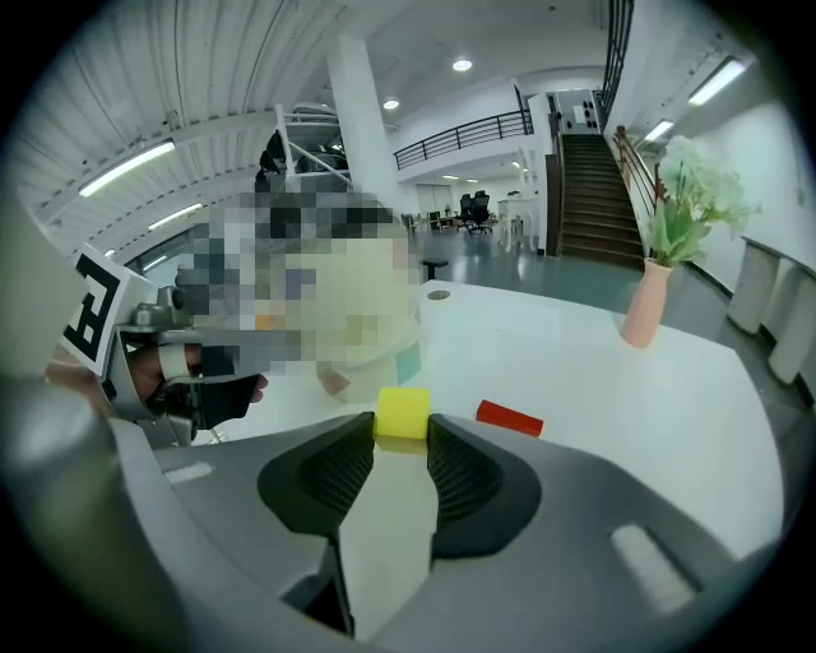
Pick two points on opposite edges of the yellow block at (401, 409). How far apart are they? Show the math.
Real size ≈ 3.4 cm
Edge pixels: (399, 450), (403, 387)
Apparent size = √((403 - 399)² + (450 - 387)²) = 63 px
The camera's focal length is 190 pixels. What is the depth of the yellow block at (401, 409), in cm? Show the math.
Distance from the camera = focal length × real size / apparent size = 190 × 3.4 / 63 = 10.3 cm
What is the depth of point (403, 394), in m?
0.10
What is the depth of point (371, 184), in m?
1.22
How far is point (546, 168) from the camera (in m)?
1.59
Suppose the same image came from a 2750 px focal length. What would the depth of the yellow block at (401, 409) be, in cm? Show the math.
Distance from the camera = focal length × real size / apparent size = 2750 × 3.4 / 63 = 148.4 cm
